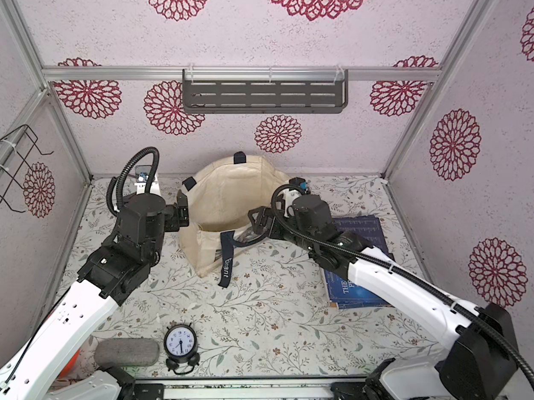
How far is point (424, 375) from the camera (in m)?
0.538
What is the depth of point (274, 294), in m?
0.932
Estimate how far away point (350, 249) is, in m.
0.564
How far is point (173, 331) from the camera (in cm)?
83.4
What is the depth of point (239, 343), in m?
0.843
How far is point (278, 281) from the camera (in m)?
0.955
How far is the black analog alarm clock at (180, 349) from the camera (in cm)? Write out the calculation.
Physical size: about 7.7 cm
Edges: (165, 350), (196, 348)
Apparent size = sqrt((196 - 165)^2 + (350 - 348)^2) = 31 px
Focal length: about 320 px
Distance from the camera = focal length * physical size / apparent size = 320 * 7.7 / 31 = 79.5 cm
